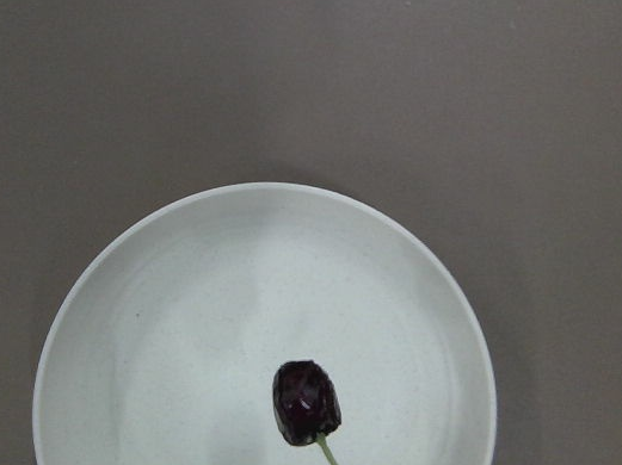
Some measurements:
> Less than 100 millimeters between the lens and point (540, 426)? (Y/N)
N
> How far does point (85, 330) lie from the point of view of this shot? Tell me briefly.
Measured from the camera, point (85, 330) is 243 millimeters away.
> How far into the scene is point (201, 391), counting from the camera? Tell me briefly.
In this image, the depth of point (201, 391) is roughly 263 millimeters.
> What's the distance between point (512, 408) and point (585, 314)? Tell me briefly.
Straight-line distance, point (512, 408) to point (585, 314): 59 millimeters.
